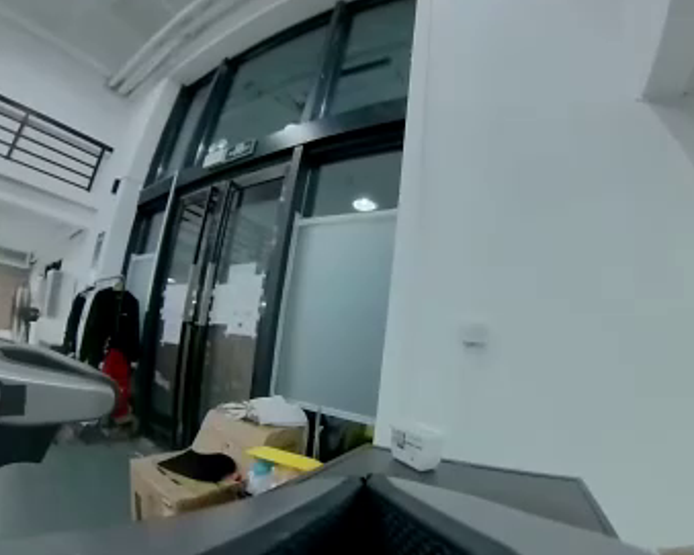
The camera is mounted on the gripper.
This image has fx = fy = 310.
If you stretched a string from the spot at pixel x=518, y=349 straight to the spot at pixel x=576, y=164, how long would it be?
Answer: 0.8 meters
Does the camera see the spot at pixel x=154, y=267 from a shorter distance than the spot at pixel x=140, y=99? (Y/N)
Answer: Y
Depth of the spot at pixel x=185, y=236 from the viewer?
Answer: 3.0 meters
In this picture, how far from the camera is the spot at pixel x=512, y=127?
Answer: 1.3 meters
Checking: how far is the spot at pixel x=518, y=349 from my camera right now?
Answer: 1.0 meters
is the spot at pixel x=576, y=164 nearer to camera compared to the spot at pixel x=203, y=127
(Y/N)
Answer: Y
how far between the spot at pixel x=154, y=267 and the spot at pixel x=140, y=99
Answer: 3.5 meters
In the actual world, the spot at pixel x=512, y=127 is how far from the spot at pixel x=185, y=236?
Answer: 2.9 meters
